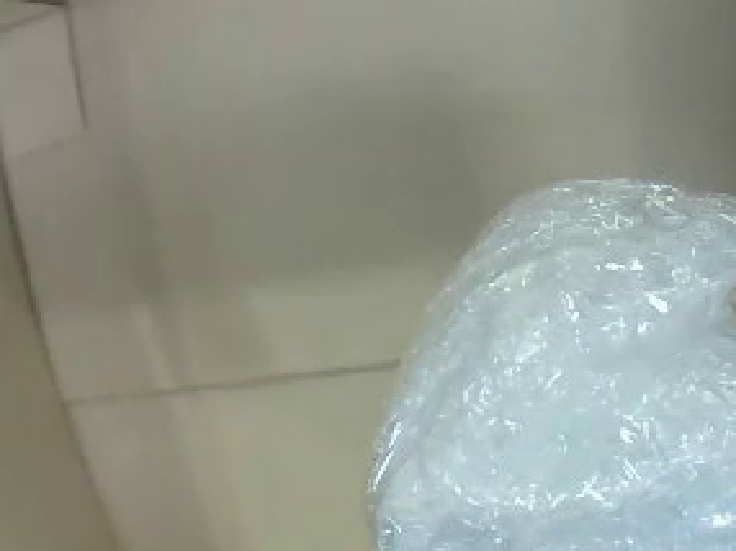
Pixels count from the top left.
(1) In terms of distance to the camera, which is greater: pixel (721, 379) or pixel (9, 256)?
Solution: pixel (9, 256)
(2) Who is nearer to the camera, pixel (678, 336) or pixel (353, 21)?
Solution: pixel (678, 336)
(3) Say whether pixel (515, 191) is located less than 20 in from the camera that shot this.
Solution: Yes.
(4) Quick sanity check: pixel (65, 181) more than 7 in out from the camera?
Solution: Yes.
